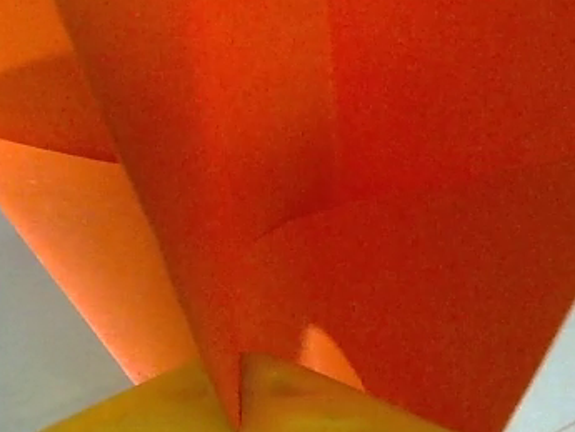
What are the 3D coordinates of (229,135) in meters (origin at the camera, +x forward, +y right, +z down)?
(0.086, -0.008, -0.011)

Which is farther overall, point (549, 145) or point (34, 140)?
point (549, 145)

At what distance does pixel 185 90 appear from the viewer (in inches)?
3.20

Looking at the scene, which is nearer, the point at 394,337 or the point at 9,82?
the point at 9,82

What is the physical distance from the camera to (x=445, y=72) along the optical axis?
0.310 feet

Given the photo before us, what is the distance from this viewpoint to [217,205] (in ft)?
0.291

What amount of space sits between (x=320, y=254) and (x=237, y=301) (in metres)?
0.014

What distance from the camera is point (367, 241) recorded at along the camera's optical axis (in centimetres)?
10.0

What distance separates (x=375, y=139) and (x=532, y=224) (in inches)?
1.34

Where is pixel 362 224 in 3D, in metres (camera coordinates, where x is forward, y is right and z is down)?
(0.099, 0.011, 0.001)

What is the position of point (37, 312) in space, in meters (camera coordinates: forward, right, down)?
(0.087, -0.033, 0.013)

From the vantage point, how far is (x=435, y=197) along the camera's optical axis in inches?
4.01

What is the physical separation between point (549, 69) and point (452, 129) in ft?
0.060

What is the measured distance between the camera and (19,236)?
0.268 feet

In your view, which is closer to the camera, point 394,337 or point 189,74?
point 189,74

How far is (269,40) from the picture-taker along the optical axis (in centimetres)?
8.3

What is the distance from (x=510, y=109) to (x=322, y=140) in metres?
0.031

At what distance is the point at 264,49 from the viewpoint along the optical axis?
0.083 metres

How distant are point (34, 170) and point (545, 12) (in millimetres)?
76

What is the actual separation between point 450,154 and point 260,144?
3.0 cm

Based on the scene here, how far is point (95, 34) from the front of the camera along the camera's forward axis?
75 millimetres
